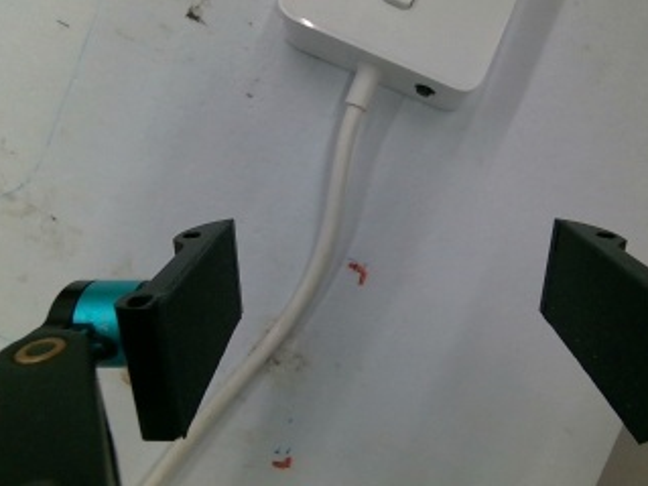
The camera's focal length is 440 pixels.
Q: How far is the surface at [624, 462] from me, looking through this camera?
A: Around 25.8 cm.
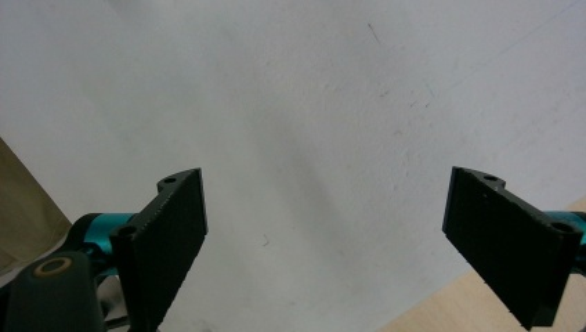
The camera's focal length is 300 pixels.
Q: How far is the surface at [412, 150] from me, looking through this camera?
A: Around 20.6 cm.
